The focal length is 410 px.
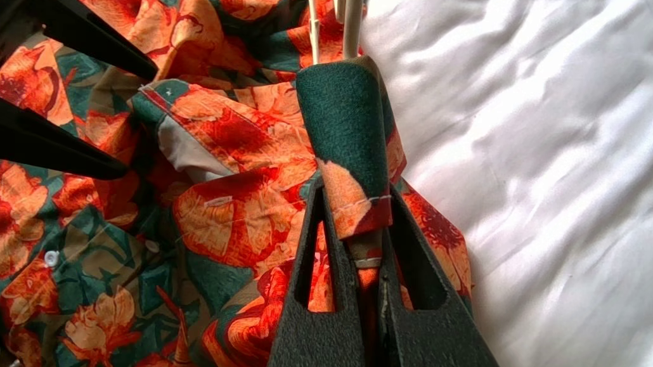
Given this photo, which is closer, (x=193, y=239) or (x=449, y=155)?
(x=193, y=239)

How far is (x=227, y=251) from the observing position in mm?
213

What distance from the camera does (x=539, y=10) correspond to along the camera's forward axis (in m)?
0.32

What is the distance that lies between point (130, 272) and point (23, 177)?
0.13 meters

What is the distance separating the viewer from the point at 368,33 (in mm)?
326

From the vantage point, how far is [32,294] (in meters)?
0.31

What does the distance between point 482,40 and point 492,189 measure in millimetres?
117

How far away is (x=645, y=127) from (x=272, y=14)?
0.29 metres

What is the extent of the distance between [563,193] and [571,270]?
0.179 feet

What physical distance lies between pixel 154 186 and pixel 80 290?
9.8 centimetres

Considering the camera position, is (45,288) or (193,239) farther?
(45,288)

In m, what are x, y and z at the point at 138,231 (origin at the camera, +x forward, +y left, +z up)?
(0.313, 0.147, -0.038)

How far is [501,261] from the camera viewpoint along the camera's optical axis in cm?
28.7

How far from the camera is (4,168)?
340 millimetres

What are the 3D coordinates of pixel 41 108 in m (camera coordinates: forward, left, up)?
(0.343, 0.242, 0.063)

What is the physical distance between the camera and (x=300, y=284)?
0.09 metres

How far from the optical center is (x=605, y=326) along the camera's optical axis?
0.27 meters

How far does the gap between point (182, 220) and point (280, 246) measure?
6.9 cm

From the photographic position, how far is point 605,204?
28.6cm

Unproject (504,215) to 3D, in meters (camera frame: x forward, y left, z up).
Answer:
(0.295, -0.128, -0.023)

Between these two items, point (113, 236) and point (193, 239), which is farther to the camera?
point (113, 236)
